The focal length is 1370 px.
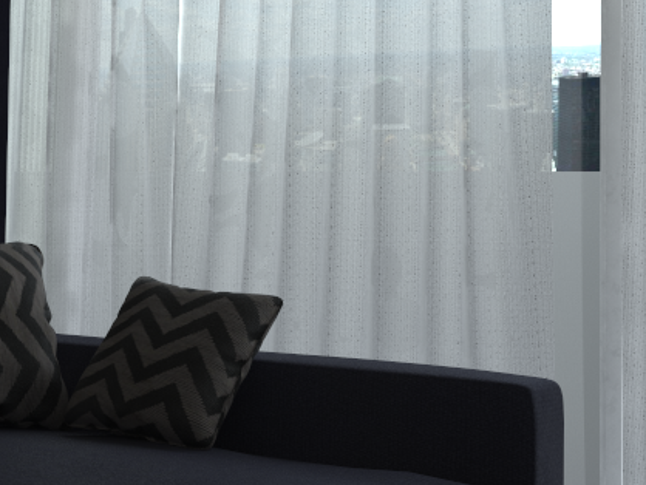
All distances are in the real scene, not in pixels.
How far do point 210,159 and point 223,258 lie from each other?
0.96 feet

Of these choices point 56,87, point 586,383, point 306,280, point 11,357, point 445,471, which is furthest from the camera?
point 56,87

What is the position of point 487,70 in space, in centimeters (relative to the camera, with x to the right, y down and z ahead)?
(41, -44, 347)

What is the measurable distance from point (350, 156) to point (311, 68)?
0.27 meters

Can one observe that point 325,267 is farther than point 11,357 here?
Yes

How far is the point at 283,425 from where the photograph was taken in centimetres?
298

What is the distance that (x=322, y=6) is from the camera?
370cm

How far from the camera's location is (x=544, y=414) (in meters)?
2.76

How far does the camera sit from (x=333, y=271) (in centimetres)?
365

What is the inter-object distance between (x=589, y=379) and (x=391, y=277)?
0.54 m

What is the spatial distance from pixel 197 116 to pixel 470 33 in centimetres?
87

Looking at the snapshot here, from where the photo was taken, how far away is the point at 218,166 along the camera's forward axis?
378 centimetres

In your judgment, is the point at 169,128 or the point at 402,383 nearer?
the point at 402,383

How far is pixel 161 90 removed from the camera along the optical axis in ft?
12.9

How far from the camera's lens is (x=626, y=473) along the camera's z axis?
3247mm

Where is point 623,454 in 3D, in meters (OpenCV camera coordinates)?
(0.67, 0.47, 3.25)

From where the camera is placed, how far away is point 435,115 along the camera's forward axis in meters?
3.51

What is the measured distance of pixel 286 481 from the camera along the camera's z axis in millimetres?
2514

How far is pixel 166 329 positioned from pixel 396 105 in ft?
3.12

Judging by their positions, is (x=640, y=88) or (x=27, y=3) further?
(x=27, y=3)

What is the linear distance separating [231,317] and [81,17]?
1.52 metres

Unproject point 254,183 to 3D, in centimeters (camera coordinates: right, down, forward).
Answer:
(-19, -16, 377)

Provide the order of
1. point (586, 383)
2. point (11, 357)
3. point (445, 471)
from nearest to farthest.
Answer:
point (445, 471) → point (11, 357) → point (586, 383)
